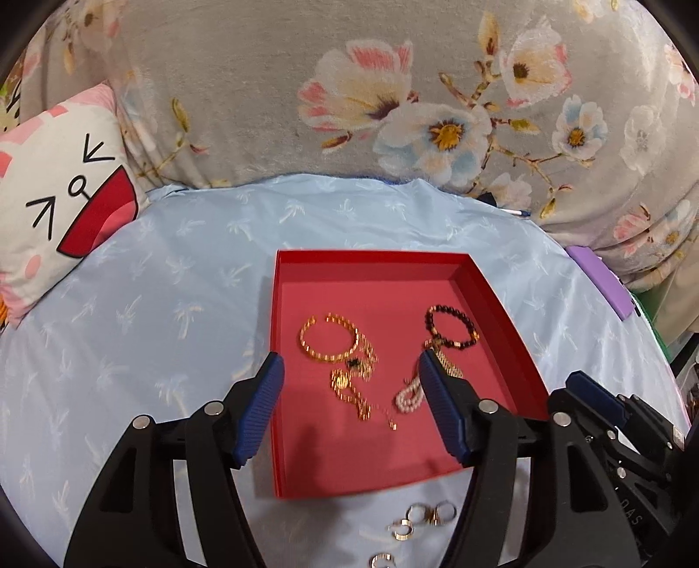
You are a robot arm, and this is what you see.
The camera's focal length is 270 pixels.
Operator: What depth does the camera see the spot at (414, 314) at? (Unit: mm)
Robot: 306 millimeters.
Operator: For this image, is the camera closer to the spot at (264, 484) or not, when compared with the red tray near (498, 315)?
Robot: Yes.
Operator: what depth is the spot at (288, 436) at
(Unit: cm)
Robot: 19.1 centimeters.
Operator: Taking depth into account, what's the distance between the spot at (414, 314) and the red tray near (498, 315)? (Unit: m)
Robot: 0.099 meters.
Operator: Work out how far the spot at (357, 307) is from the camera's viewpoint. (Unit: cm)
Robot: 30.3 centimeters.
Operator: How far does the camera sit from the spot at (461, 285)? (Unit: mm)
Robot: 343 millimeters.
